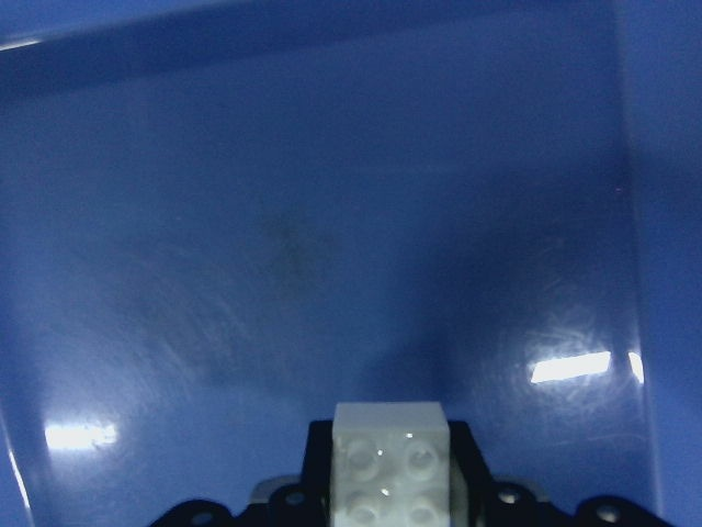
Q: What's the depth to the surface at (165, 65) in m?
A: 0.153
Q: Can you tell how far the surface at (466, 170) is from the camera in m?
A: 0.152
Q: Not the pixel distance, the real one: how far is the surface at (372, 286) from the surface at (591, 251) in m?
A: 0.068
Q: What's the z-distance of the surface at (372, 286) from the camera in m?
A: 0.160
Q: How far from the camera would you say the surface at (363, 344) is in m?
A: 0.163
Q: Looking at this photo, what's the depth of the surface at (591, 251) in m?
A: 0.154
Q: distance from camera to the surface at (614, 65) in m?
A: 0.145
